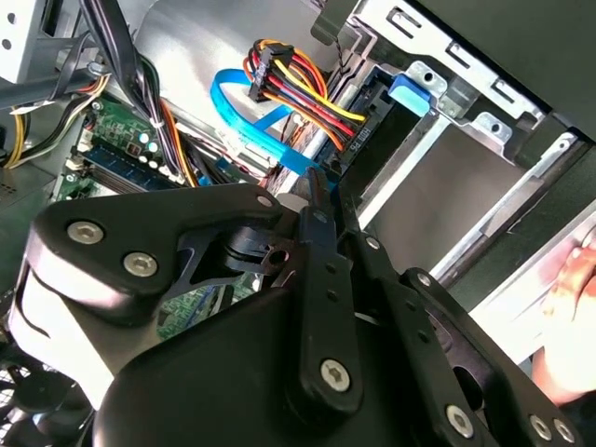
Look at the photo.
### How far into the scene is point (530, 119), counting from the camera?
roughly 14.0 centimeters

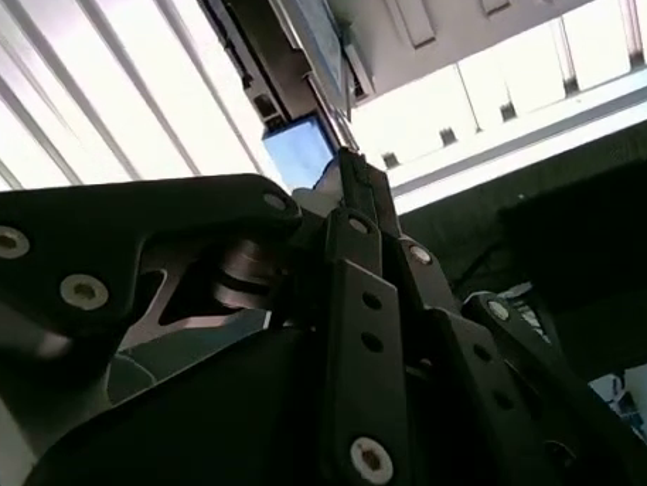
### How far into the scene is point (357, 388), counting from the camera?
roughly 7.6 centimeters

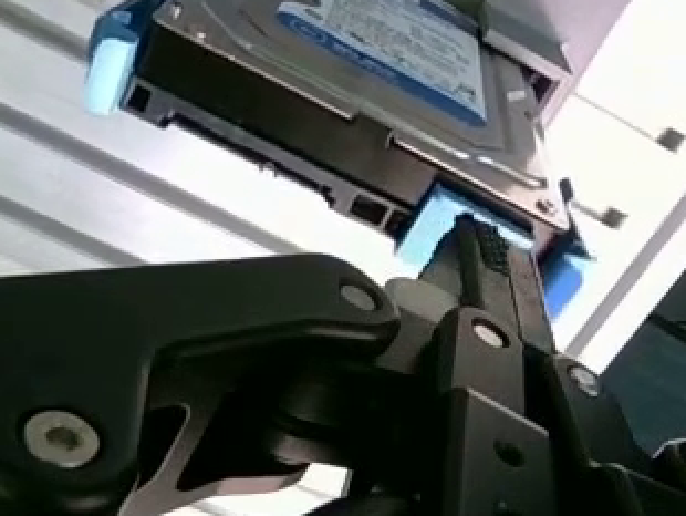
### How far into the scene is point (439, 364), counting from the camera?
roughly 11.3 centimeters

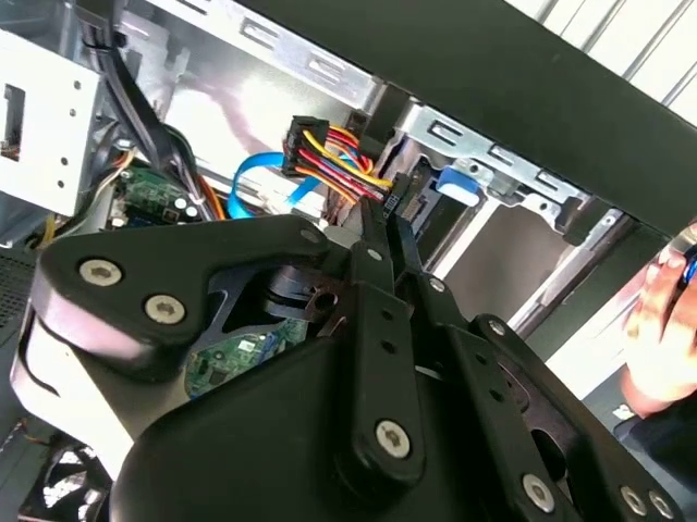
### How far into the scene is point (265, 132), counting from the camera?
roughly 31.9 centimeters

